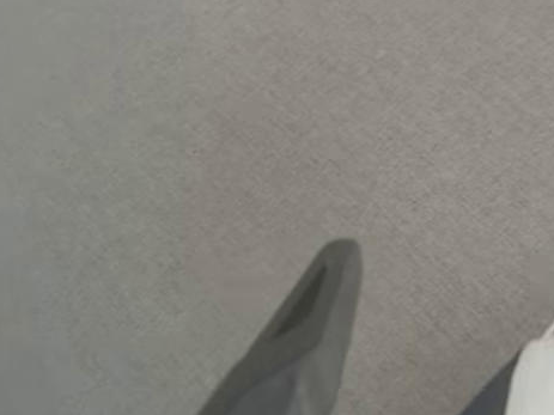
Which of the two, pixel (286,30) or pixel (26,102), is further from the camera? Answer: Pixel (26,102) is the farther one.
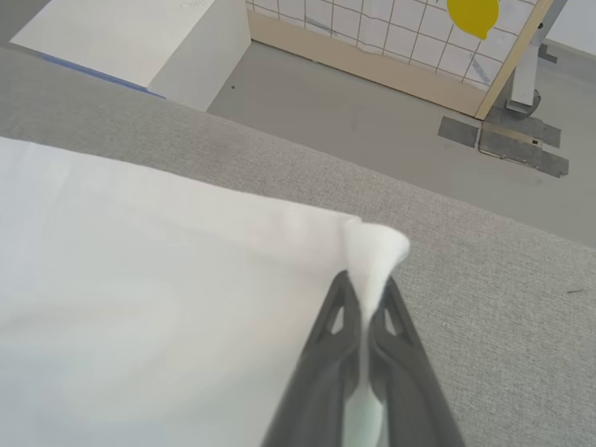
Which of the two, pixel (307,29) or pixel (177,32), is further from the camera? Answer: Pixel (307,29) is the farther one.
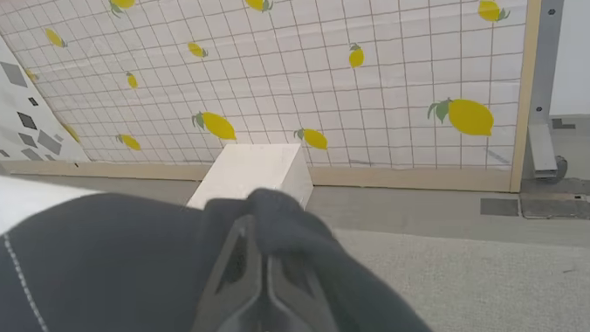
Which of the two, pixel (510,148) or pixel (215,105), is further from the camera? Answer: Pixel (215,105) is the farther one.
